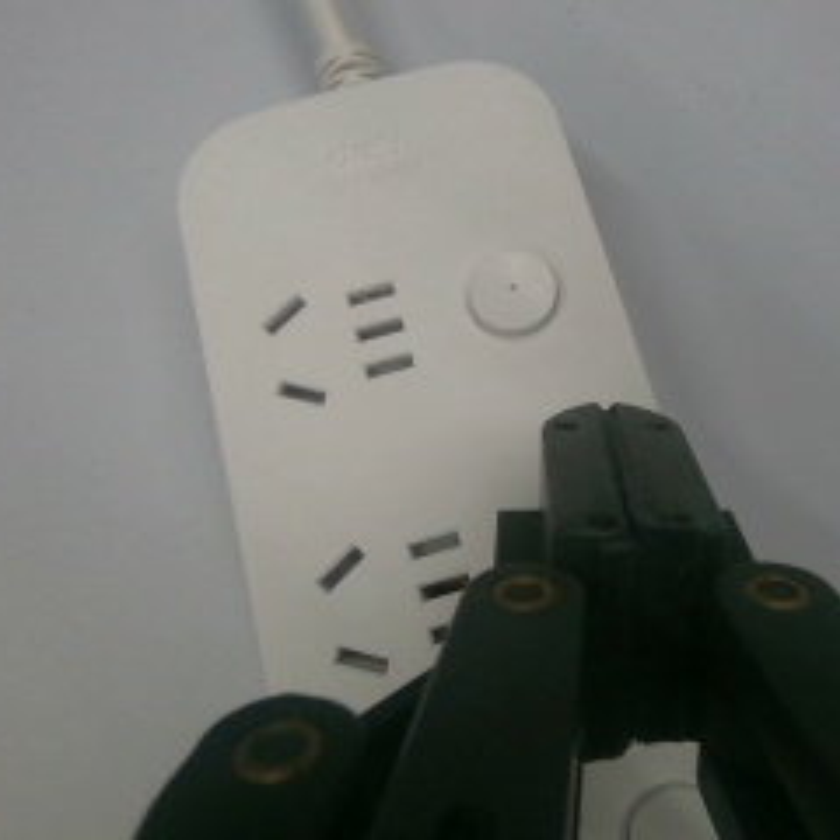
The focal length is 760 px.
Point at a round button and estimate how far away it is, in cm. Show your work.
Position in the image: (512, 281)
Edges: (470, 292), (558, 292)
Apparent span = 558 - 470 = 88 px
Real span ≈ 1.4 cm
Depth = focal length × real span / apparent span = 760 × 1.4 / 88 = 12.1 cm
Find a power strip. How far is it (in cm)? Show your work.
Position in the image: (407, 306)
Edges: (217, 426), (631, 338)
Apparent span = √((631 - 217)² + (426 - 338)²) = 423 px
Real span ≈ 6.6 cm
Depth = focal length × real span / apparent span = 760 × 6.6 / 423 = 11.9 cm
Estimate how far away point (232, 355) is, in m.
0.12
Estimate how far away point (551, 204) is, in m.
0.12
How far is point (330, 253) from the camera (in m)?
0.12
